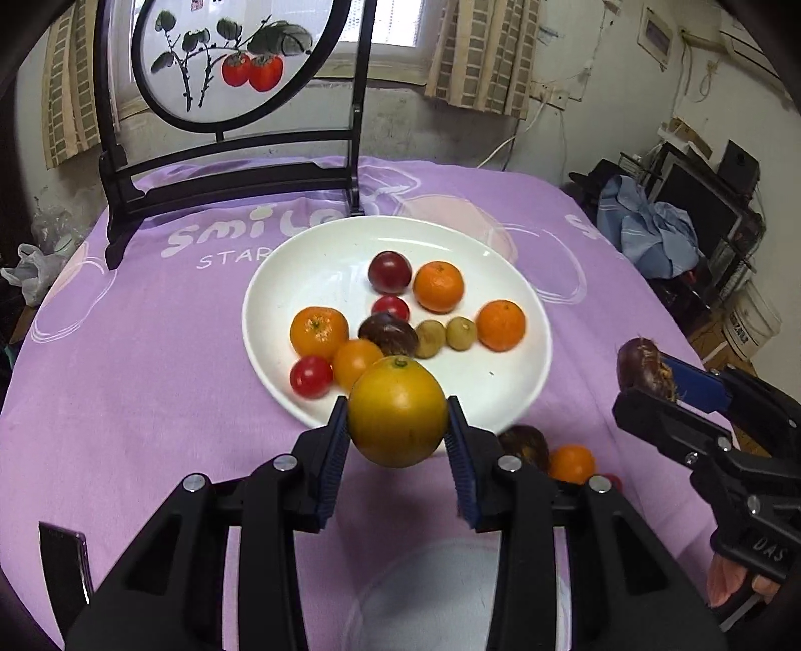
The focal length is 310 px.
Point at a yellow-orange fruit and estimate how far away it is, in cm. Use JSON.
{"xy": [397, 411], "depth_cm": 9.6}
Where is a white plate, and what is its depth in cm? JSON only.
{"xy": [320, 251], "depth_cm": 29.0}
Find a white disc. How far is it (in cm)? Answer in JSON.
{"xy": [451, 591], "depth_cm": 13.5}
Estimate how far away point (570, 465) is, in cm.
16.9
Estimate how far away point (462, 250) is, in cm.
31.7
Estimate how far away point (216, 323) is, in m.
0.236
